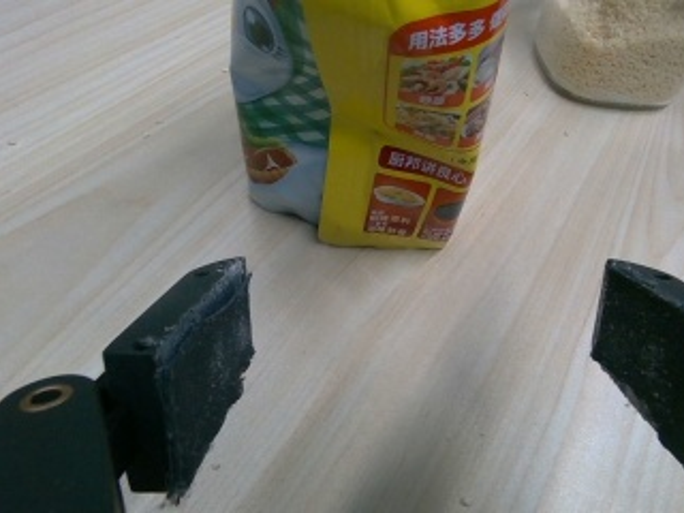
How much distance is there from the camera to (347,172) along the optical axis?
137mm

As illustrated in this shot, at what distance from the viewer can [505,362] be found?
0.14 metres

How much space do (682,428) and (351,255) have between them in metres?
0.11

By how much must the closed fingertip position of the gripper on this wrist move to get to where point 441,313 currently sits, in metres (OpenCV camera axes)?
(0.014, 0.012, 0.042)

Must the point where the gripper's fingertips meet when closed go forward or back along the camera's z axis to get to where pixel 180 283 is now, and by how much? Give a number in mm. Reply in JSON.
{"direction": "back", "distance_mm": 27}

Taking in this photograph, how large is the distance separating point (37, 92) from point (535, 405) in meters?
0.23

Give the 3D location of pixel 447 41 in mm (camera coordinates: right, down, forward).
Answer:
(21, -43, 91)

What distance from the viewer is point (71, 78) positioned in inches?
8.57

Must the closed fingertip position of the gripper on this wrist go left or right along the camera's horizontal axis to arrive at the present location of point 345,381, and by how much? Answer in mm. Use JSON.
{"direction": "left", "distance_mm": 18}

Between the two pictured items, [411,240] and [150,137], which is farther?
[150,137]

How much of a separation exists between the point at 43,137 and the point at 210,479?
15.1cm

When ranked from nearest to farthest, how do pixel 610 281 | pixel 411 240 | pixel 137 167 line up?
pixel 610 281 < pixel 411 240 < pixel 137 167

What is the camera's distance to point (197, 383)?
0.08 meters

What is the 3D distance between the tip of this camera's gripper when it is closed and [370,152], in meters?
0.04

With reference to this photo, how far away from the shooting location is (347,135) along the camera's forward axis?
12.7 cm

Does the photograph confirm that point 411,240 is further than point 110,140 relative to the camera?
No

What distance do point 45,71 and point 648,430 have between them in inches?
10.93

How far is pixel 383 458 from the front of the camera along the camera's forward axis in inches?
5.04

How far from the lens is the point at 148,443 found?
6.9 centimetres

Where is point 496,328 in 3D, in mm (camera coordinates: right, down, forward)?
(52, 24, 152)

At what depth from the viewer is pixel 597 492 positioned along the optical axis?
0.404ft

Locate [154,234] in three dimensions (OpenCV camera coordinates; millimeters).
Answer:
(-65, -8, 169)

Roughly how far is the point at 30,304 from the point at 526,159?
0.19m

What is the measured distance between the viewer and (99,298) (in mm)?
154

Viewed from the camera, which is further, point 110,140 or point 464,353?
point 110,140

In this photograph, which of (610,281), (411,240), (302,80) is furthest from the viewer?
(411,240)
